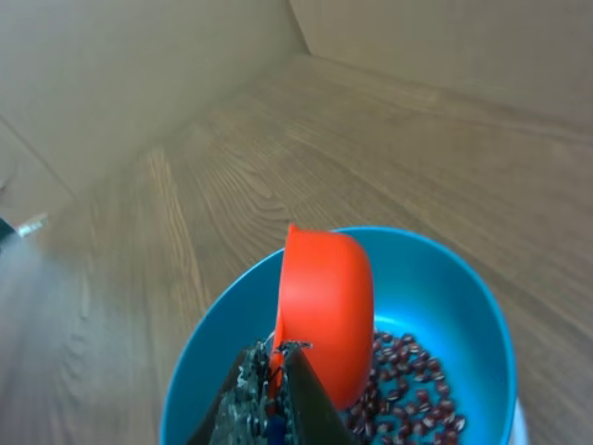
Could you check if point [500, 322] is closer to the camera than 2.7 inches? Nope.
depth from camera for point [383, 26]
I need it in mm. Around 543 millimeters.
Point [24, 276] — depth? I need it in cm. Around 68.9 centimeters.
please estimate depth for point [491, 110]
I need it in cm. Around 43.7 centimeters.
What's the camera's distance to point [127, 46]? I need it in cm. Around 79.9 centimeters.
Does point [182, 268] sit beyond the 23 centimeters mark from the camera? Yep.
